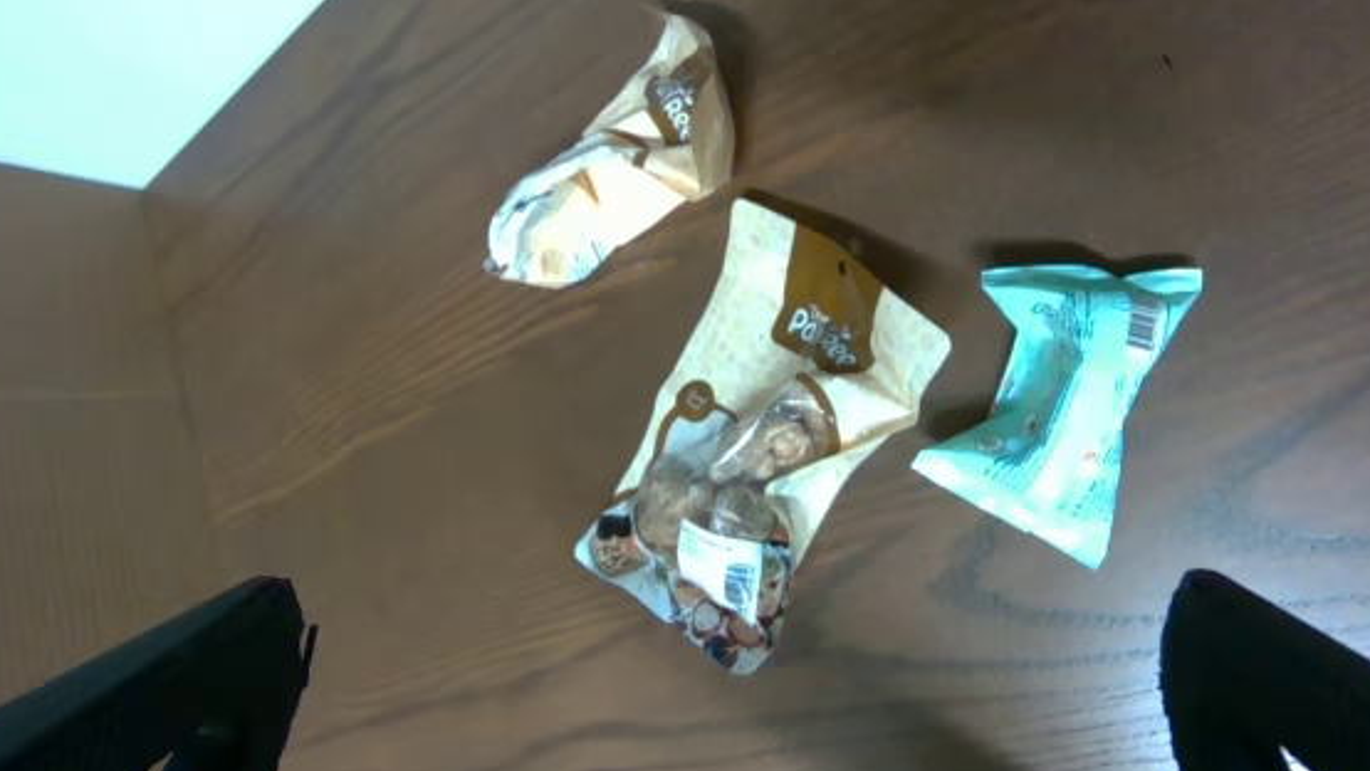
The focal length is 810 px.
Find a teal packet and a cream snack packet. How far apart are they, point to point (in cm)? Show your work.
Teal packet: at (1032, 463), depth ~ 32.3 cm
Cream snack packet: at (812, 357), depth ~ 40.2 cm
Difference across the image ~ 8.7 cm
Depth difference = 40.2 - 32.3 = 7.9 cm
Distance = sqrt(difference across the image**2 + depth difference**2) = sqrt(8.7**2 + 7.9**2) = 11.8 cm
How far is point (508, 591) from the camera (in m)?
0.523
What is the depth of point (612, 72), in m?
0.493
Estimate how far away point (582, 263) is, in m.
0.482
